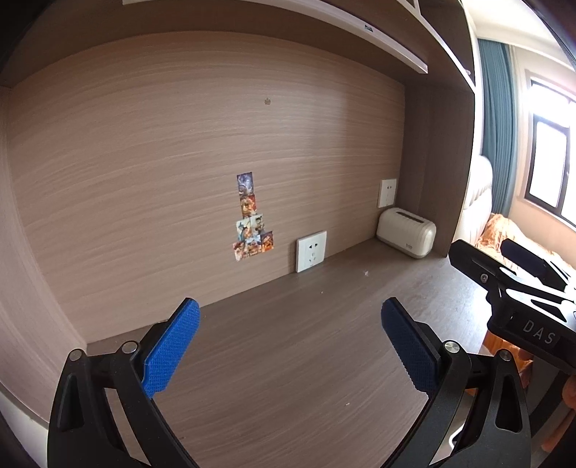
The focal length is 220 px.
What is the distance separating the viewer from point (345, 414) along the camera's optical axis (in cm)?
22.1

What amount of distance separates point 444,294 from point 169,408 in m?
0.59

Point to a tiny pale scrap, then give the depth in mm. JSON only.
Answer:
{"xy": [322, 292], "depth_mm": 453}

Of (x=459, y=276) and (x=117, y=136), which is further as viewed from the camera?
(x=459, y=276)

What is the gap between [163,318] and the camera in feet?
1.19

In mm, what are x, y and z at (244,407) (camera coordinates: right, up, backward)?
(-60, -236, -234)

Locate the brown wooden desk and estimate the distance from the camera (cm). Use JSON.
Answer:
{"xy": [287, 360], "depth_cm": 31.1}

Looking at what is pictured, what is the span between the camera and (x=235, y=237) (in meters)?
0.40

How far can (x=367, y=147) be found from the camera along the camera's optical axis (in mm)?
507

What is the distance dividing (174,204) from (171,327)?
0.916 ft

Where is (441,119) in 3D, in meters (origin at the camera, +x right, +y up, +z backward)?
(0.430, 0.325, -0.457)

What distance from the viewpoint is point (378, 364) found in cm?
29.1

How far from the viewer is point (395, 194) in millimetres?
662

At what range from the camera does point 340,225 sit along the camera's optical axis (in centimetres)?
55.2

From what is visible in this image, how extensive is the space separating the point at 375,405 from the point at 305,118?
491 millimetres

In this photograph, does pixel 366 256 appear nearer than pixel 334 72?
No

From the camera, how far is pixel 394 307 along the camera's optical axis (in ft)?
0.31

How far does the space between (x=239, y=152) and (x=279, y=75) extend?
0.521ft

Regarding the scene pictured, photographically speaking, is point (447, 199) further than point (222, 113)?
Yes
